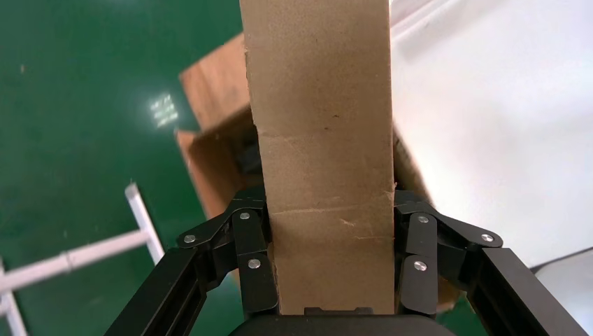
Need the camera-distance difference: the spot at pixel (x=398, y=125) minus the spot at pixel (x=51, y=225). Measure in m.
-1.11
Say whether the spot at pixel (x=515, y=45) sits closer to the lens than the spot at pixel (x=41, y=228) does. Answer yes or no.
yes
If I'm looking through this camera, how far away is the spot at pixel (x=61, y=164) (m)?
1.58
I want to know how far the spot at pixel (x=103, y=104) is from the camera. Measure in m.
1.48
